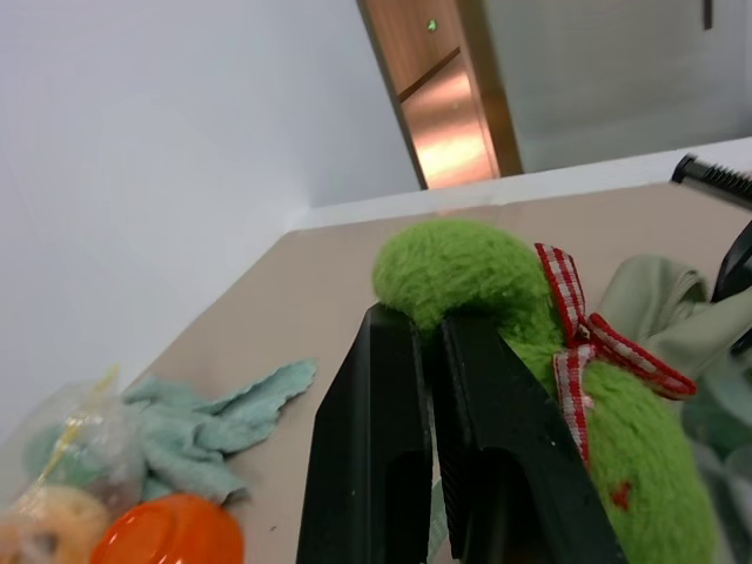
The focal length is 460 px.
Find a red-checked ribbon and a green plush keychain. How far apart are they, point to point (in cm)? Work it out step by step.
Red-checked ribbon: at (591, 337), depth ≈ 9.1 cm
Green plush keychain: at (444, 264), depth ≈ 8.4 cm
Gap in the image plane ≈ 3.3 cm
Depth gap = 9.1 − 8.4 = 0.7 cm
Total distance = √(gap in the image plane² + depth gap²) = √(3.3² + 0.7²) = 3.4 cm
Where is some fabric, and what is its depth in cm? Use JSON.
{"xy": [189, 434], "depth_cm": 37.9}
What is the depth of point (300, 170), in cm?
86.9
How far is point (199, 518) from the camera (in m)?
0.309
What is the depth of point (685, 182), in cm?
21.6
